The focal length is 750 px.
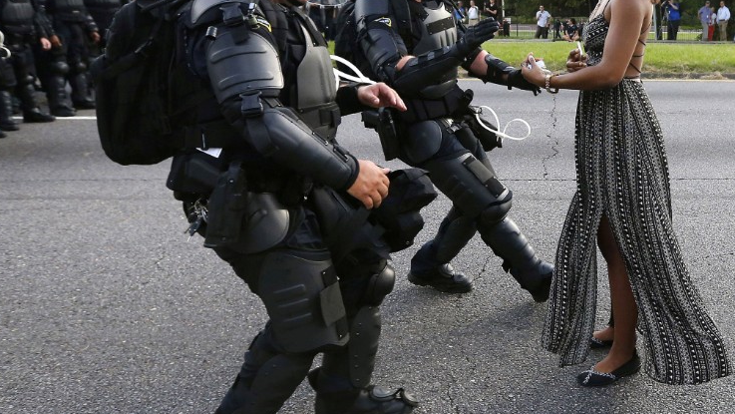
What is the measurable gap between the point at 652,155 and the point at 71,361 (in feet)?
8.25

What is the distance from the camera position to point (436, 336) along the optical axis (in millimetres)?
3388

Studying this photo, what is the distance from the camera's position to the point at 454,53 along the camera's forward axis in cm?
284

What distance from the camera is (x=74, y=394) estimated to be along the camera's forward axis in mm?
3020

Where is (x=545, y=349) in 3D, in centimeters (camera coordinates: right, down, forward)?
(71, 57, 296)

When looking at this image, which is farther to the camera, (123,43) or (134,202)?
(134,202)

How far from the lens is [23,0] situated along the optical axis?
30.2ft

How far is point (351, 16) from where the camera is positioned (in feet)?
11.4

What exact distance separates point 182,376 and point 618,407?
1.72m

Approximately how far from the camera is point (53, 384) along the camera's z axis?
3.11 metres

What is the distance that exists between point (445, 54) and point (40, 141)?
670 centimetres

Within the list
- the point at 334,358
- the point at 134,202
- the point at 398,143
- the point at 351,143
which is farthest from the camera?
the point at 351,143

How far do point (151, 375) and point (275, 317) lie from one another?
1.09 meters

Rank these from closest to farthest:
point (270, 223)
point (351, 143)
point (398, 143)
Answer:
1. point (270, 223)
2. point (398, 143)
3. point (351, 143)

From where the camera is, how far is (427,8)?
3.49 metres

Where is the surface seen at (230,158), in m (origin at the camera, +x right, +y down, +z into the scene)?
(-0.41, -0.15, 2.31)

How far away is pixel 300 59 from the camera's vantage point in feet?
7.55

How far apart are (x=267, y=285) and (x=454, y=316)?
1.52m

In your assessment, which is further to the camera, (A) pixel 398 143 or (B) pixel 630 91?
(A) pixel 398 143

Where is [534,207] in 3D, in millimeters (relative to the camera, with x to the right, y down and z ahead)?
(1210, 0, 5329)

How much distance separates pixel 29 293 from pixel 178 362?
130 centimetres

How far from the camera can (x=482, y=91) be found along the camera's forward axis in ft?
38.6

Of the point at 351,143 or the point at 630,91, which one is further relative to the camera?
the point at 351,143
